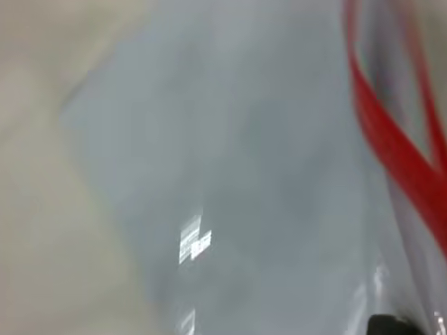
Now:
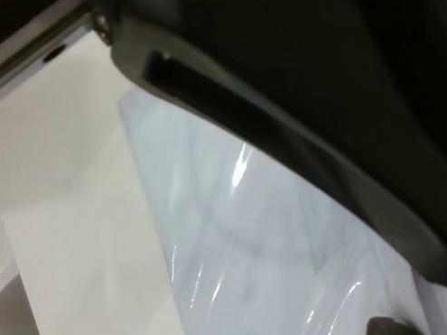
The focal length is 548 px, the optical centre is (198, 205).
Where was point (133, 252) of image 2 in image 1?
[28, 289]
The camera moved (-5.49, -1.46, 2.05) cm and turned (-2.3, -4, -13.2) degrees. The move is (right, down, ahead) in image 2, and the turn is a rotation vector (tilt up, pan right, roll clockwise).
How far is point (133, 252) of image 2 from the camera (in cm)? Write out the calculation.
In image 1: (28, 289)
Lens distortion: small
Without the rotation = (28, 289) rotated by (2.3, 4, 13.2) degrees = (58, 230)
Parallax in x = 58 - 133 = -75 px
Pixels from centre = 58 - 198 = -140 px
Depth = (focal length * move right - pixels from centre * move ahead) / parallax = (548 * (-5.49) - (-140) * 2.05) / (-75) = (-3008.52 - (-287)) / (-75) = -2721.52 / (-75) = 36.3 cm
